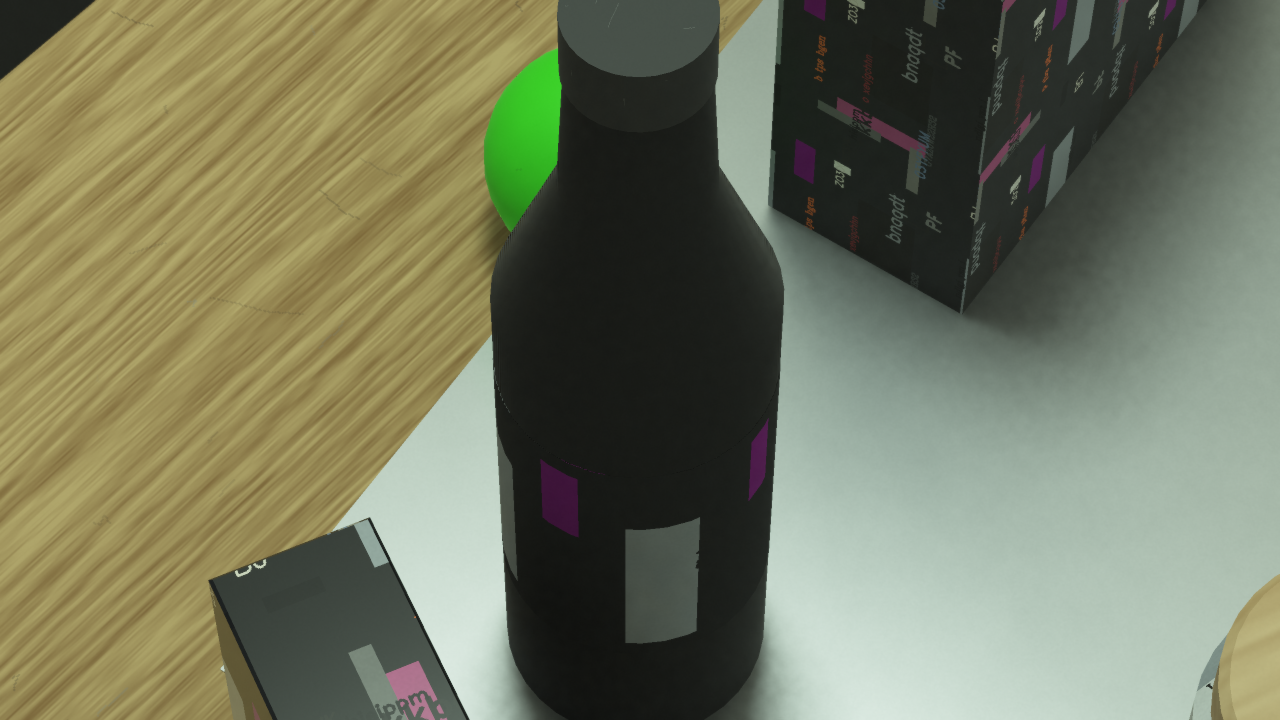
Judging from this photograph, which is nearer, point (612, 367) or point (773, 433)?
point (612, 367)

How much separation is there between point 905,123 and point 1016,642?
0.12m

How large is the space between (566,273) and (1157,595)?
21.6 centimetres

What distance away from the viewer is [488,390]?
0.95 m

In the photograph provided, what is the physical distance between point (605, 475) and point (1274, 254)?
241 mm

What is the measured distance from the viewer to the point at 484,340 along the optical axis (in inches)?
37.66

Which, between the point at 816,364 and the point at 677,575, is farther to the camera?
the point at 816,364

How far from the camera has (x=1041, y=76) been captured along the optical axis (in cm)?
91.3

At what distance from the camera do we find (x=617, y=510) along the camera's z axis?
0.81 metres

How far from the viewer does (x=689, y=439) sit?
79.2 centimetres

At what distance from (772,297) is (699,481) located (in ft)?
0.14

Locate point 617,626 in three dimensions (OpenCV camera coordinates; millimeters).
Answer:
(-5, 58, 854)

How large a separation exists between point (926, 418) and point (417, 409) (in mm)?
123

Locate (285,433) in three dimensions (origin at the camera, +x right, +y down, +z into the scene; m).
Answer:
(-0.085, 0.018, 0.942)

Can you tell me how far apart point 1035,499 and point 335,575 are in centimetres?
19.7

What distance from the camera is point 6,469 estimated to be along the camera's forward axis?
3.071 feet

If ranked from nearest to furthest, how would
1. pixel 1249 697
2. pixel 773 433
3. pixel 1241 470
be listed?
pixel 1249 697
pixel 773 433
pixel 1241 470

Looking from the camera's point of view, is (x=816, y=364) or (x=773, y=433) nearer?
(x=773, y=433)

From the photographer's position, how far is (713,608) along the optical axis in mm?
857

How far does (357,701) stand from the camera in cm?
79.8

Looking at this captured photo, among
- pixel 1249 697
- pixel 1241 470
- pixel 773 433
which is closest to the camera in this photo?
pixel 1249 697

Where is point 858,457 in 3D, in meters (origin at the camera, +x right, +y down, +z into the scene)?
(0.052, 0.023, 0.938)

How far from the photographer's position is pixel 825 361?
95.3 centimetres
